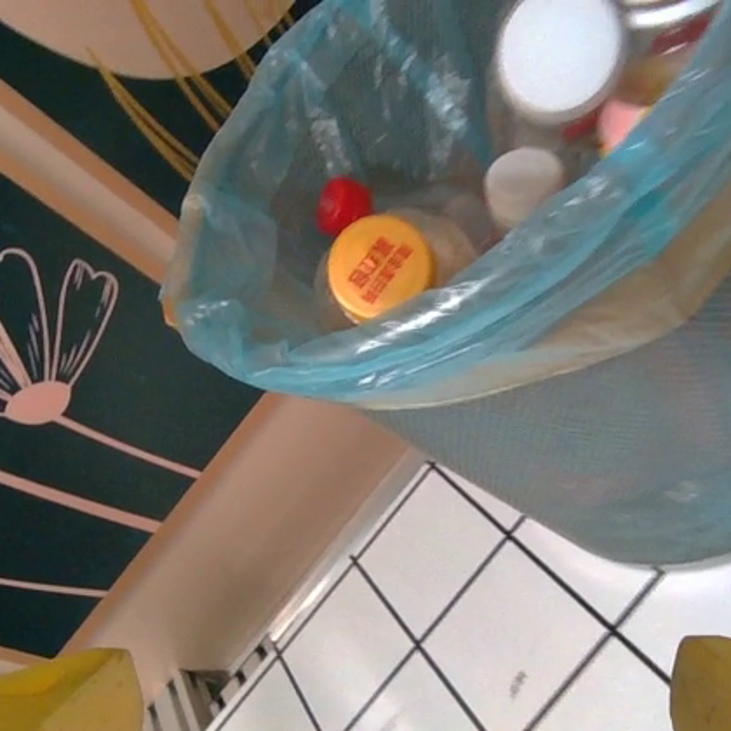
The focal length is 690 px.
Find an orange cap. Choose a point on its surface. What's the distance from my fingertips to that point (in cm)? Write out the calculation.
Where the fingertips would meet: at (401, 678), depth ~ 9.3 cm
Orange cap: at (378, 268), depth ~ 19.0 cm
Forward = object depth - fingertip depth = 19.0 - 9.3 = 9.7 cm
Right of the fingertips ~ -0.4 cm
Down from the fingertips ~ -7.7 cm
Total distance = sqrt(forward**2 + right**2 + down**2) = sqrt(9.7**2 + (-0.4)**2 + (-7.7)**2) = 12.4 cm
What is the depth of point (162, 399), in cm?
51.2
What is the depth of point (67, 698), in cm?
7.5
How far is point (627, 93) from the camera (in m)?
0.217
